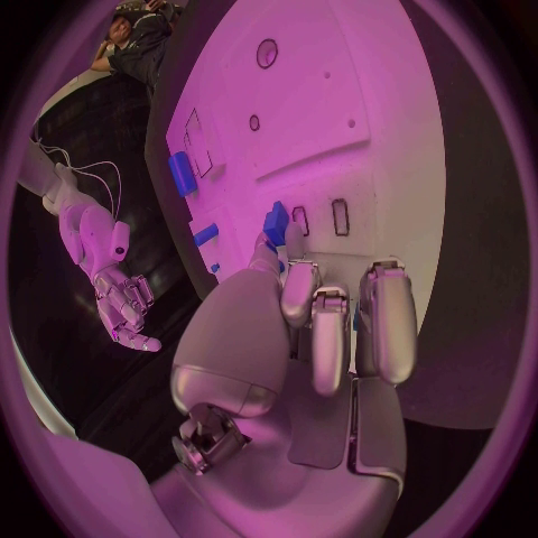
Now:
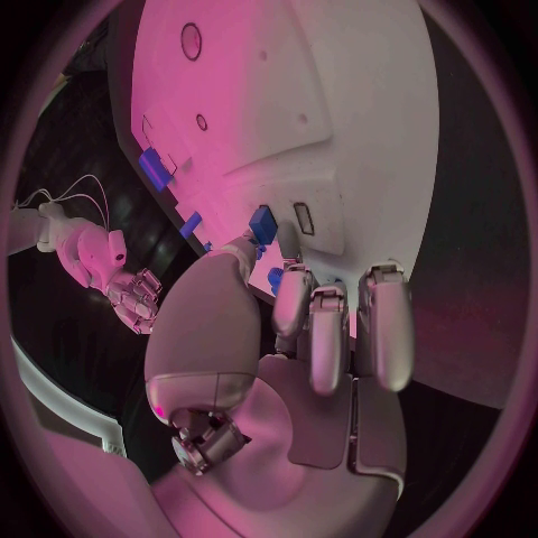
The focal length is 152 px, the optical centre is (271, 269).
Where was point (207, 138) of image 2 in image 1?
[256, 139]
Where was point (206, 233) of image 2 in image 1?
[218, 251]
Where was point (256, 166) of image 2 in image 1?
[297, 170]
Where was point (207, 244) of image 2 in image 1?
[214, 267]
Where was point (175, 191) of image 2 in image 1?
[194, 204]
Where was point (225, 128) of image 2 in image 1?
[278, 128]
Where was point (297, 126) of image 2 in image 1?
[346, 128]
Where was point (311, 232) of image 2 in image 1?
[345, 232]
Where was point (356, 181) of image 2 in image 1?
[388, 178]
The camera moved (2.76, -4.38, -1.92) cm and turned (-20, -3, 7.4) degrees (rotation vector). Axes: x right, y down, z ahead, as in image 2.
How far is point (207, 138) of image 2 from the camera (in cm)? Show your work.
In image 1: (256, 139)
Lens distortion: too large to triangulate
Estimated depth ≈ 10.0 cm
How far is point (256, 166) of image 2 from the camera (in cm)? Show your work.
In image 1: (297, 170)
Lens distortion: too large to triangulate
Estimated depth ≈ 10.6 cm
